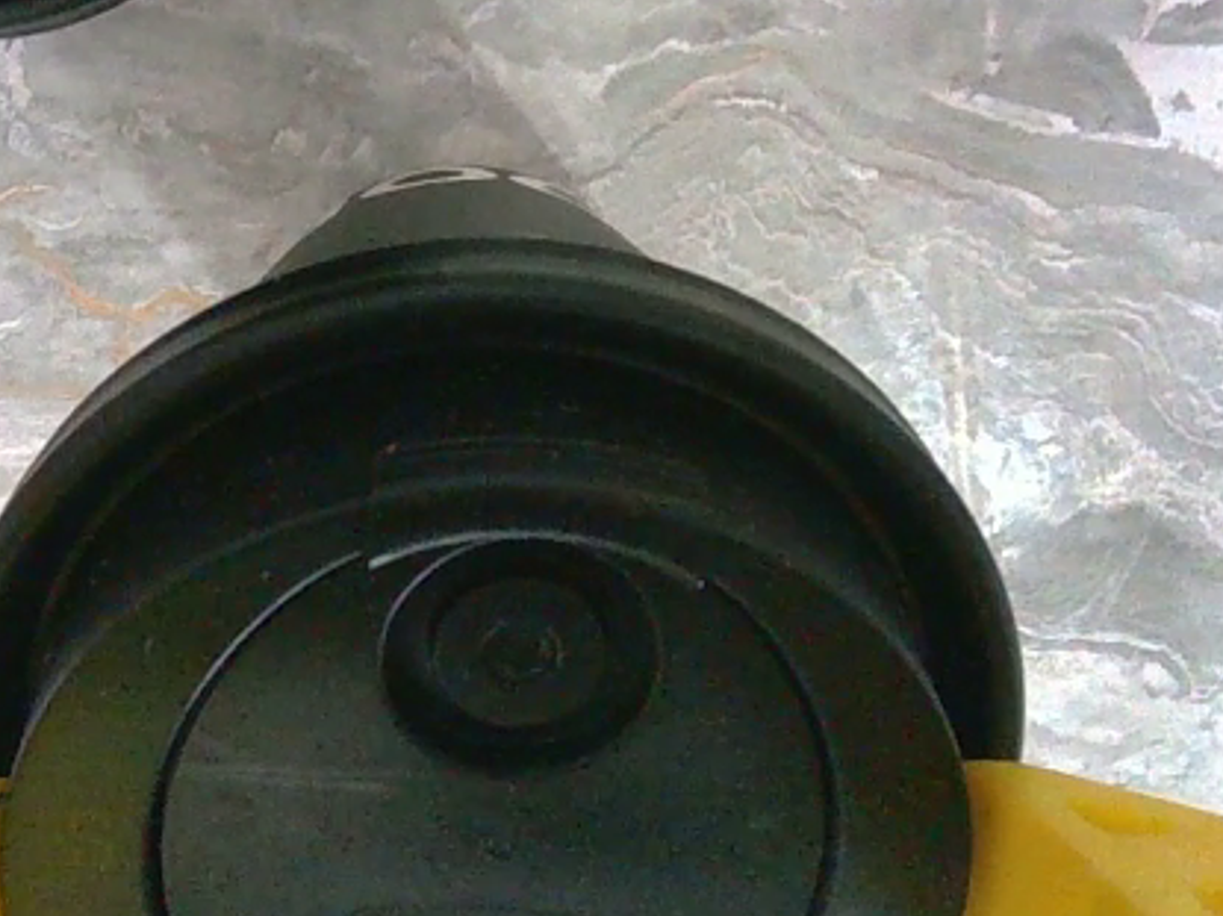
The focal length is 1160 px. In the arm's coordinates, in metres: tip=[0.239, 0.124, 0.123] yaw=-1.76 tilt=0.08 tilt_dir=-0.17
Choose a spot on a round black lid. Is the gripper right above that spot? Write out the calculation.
Round black lid: at (490, 687)
Where the gripper would land: (488, 828)
Gap right in the picture ≈ 0.001 m
Gap up in the picture ≈ 0.018 m
Picture right, in the arm's axes = (cos(yaw), sin(yaw)) = (cos(-1.76), sin(-1.76)) = (-0.188, -0.982)
Picture up, in the arm's axes = (-sin(yaw), cos(yaw)) = (0.982, -0.188)
Move = gap right × picture right + gap up × picture up = 0.001 × (-0.188, -0.982) + 0.018 × (0.982, -0.188) = (0.017, -0.004) m
New position = tip + move = (0.239, 0.124) + (0.017, -0.004) = (0.256, 0.120) m
Distance to move = √(0.017² + (-0.004)²) = 0.017 m
Lined up (within 0.02 m)? 0.017 < 0.02, so yes
